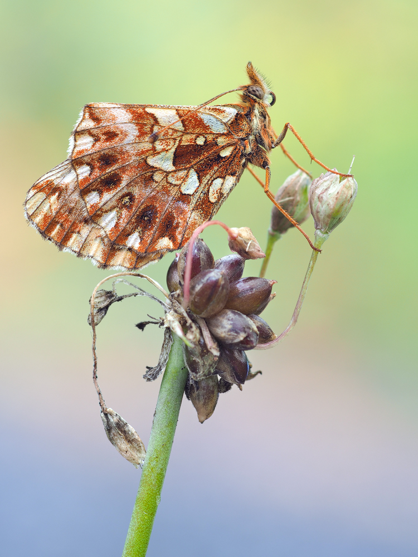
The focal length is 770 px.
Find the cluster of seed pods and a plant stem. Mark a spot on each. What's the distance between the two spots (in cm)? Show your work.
Cluster of seed pods: at (220, 322), depth ≈ 6.4 cm
Plant stem: at (301, 294), depth ≈ 6.7 cm
Gap in the image plane ≈ 0.8 cm
Depth gap = 6.7 − 6.4 = 0.3 cm
Distance = √(gap in the image plane² + depth gap²) = √(0.8² + 0.3²) = 0.9 cm
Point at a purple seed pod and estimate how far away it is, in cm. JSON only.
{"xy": [249, 294], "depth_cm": 6.5}
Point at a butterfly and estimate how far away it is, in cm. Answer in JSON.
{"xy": [149, 174], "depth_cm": 8.5}
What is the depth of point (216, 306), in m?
0.063
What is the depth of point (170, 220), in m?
0.084
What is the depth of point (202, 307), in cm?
6.3
